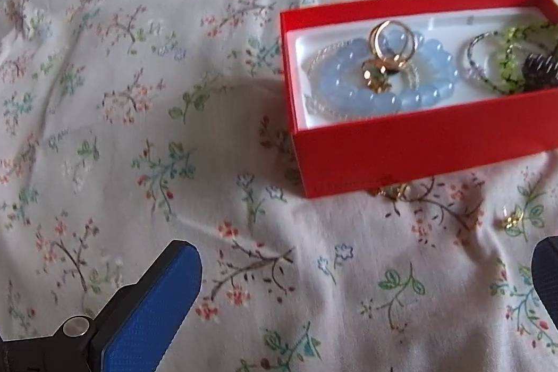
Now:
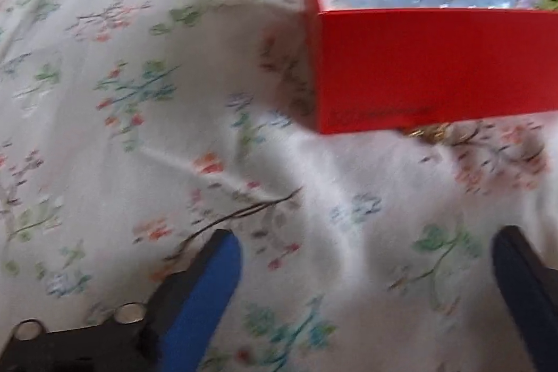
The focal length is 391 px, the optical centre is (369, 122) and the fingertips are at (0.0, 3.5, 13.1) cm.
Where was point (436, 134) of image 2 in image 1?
[398, 193]
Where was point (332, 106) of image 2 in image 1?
[314, 183]
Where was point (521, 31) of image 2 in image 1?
[464, 116]
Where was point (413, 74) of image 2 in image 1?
[371, 158]
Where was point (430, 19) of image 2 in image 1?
[382, 124]
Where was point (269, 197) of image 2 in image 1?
[272, 254]
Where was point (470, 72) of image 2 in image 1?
[418, 151]
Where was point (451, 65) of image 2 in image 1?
[402, 149]
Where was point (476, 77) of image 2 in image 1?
[424, 153]
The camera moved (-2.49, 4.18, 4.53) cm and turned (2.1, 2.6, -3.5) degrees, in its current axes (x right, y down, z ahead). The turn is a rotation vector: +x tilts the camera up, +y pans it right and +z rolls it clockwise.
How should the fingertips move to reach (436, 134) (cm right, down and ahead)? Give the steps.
Same point in image 1: (398, 193)
Lens distortion: small
Corrected for the turn = (398, 193) rotated by (-2.1, -2.6, 3.5) degrees = (376, 209)
Disparity in y = 209 − 134 = 75 px
Pixels from centre = 209 − 122 = 87 px
Depth = (focal length × move down − pixels from centre × move ahead) / disparity = (391 × 4.18 − 87 × 4.53) / 75 = (1634.38 − 394.11) / 75 = 1240.27 / 75 = 16.5 cm
Right of the camera = (x − centre x) × depth / focal length = (436 − 369) × 16.5 / 391 = 2.8 cm
Down from the camera = (y − centre y) × depth / focal length = (134 − 122) × 16.5 / 391 = 0.5 cm
Offset = (right, down, depth) − fingertips = (2.8, 0.5, 16.5) − (0.0, 3.5, 13.1) = (2.8, -3.0, 3.4) cm
Between the fingers? no
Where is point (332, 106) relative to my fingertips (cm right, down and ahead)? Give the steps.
Same point in image 1: (314, 183)
Lens distortion: small
Corrected for the turn = (314, 183) rotated by (-2.1, -2.6, 3.5) degrees = (291, 194)
Disparity in y = 194 − 106 = 88 px
Pixels from centre = 194 − 122 = 72 px
Depth = (focal length × move down − pixels from centre × move ahead) / disparity = (391 × 4.18 − 72 × 4.53) / 88 = (1634.38 − 326.16) / 88 = 1308.22 / 88 = 14.9 cm
Right of the camera = (x − centre x) × depth / focal length = (332 − 369) × 14.9 / 391 = -1.4 cm
Down from the camera = (y − centre y) × depth / focal length = (106 − 122) × 14.9 / 391 = -0.6 cm
Offset = (right, down, depth) − fingertips = (-1.4, -0.6, 14.9) − (0.0, 3.5, 13.1) = (-1.4, -4.1, 1.8) cm
Between the fingers? no
